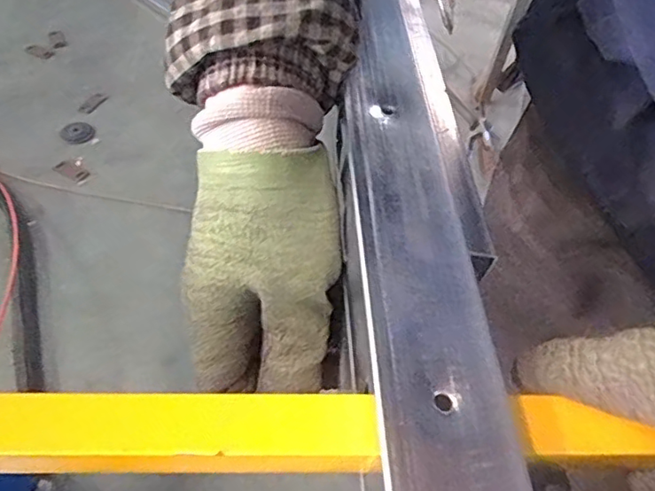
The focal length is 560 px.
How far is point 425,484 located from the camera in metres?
0.153

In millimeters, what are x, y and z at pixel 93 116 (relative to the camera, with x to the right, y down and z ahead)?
(-645, -355, 1514)

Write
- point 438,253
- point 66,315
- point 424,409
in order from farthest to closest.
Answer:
1. point 66,315
2. point 438,253
3. point 424,409

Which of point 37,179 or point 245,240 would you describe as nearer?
point 245,240

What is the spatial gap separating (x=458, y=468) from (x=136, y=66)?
1702 mm

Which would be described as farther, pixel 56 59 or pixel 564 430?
pixel 56 59

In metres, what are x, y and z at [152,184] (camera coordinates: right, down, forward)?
(-0.438, -0.152, 1.385)

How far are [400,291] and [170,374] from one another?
3.124 feet

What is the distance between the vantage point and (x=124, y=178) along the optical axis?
1.386 m

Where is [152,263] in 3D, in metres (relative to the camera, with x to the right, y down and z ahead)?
(-0.396, 0.041, 1.251)

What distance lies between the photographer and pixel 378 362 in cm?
17.5

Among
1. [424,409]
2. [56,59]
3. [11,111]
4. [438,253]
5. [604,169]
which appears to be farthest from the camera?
[56,59]

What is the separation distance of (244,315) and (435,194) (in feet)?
0.308

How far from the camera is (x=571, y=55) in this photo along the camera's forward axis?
38.9cm

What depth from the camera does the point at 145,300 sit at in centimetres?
119.2

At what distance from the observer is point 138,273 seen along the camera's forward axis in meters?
1.230

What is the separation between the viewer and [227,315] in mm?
236

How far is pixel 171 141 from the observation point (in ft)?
4.786

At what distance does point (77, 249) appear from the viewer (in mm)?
1243

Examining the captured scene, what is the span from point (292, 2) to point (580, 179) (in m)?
0.261

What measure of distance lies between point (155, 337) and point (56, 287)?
9.62 inches

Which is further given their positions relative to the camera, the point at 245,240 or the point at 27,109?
the point at 27,109

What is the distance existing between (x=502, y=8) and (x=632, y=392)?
2093 mm
